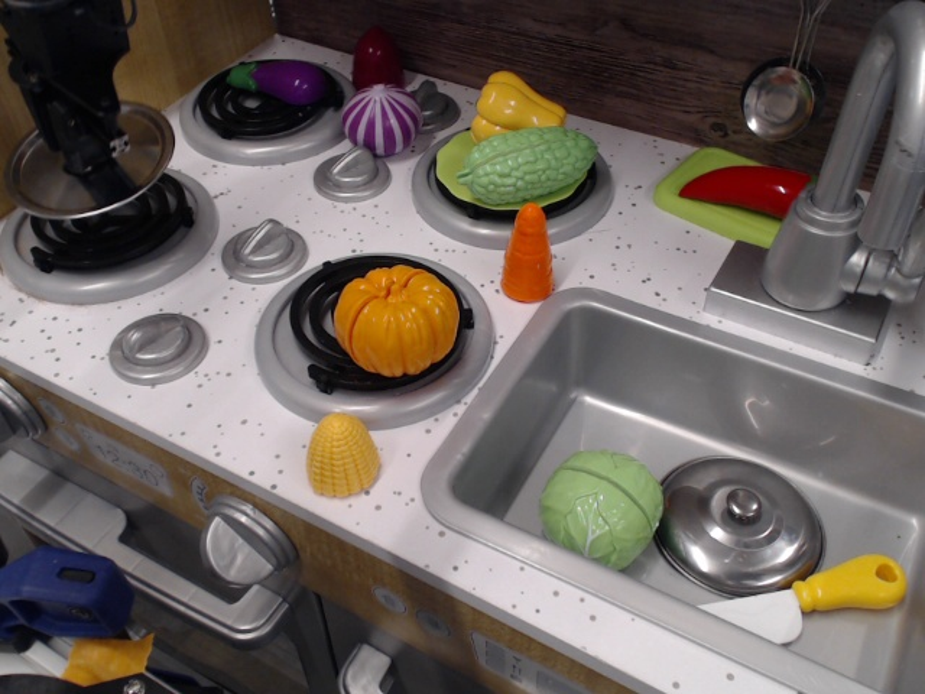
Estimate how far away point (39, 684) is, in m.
0.262
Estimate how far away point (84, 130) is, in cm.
45.9
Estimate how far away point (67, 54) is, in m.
0.437
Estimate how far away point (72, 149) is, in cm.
46.5
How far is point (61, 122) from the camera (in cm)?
45.2
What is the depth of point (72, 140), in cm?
45.9
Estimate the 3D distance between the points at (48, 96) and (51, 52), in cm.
5.3
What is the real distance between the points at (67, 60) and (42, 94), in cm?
4.6
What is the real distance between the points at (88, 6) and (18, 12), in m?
0.032
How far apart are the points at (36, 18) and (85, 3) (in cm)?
2.5
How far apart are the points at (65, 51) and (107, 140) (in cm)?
4.6
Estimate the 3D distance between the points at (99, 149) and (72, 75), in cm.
5.2
